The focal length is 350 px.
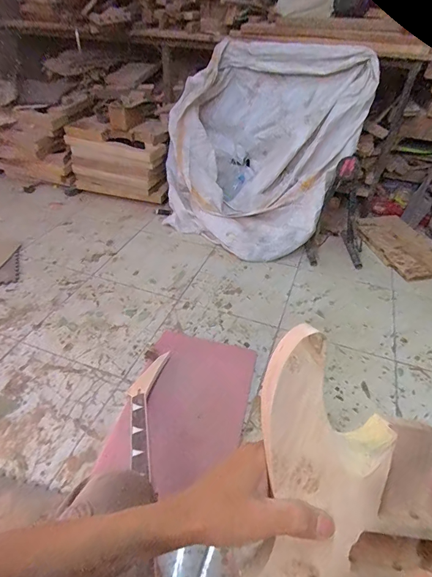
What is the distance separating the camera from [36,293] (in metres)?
1.333

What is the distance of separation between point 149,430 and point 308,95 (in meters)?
1.472

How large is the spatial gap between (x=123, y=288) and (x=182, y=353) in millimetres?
419

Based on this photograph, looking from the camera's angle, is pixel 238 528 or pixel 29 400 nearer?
pixel 238 528

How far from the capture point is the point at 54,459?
87.9 centimetres

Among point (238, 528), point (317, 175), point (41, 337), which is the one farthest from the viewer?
point (317, 175)

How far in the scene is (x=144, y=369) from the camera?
107.5cm

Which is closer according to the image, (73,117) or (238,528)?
(238,528)

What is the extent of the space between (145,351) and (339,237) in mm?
1050

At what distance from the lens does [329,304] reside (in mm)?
1359

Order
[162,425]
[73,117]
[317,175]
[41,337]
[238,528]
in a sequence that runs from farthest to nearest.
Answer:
[73,117]
[317,175]
[41,337]
[162,425]
[238,528]

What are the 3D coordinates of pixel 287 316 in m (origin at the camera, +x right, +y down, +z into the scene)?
(0.267, 0.106, 1.300)

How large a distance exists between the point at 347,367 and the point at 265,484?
91.6 cm

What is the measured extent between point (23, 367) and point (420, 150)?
1.919m

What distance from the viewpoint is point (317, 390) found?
0.280m

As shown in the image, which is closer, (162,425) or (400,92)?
(162,425)

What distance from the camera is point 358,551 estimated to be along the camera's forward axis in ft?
0.949

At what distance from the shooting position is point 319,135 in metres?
1.510

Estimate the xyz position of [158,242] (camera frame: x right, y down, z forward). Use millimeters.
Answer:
(-270, -216, 1626)

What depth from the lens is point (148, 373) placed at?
1.051 metres

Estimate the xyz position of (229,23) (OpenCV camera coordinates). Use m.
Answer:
(0.060, -1.152, 1.513)

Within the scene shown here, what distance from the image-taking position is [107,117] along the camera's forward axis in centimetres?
166.2

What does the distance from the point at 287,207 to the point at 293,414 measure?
4.434ft
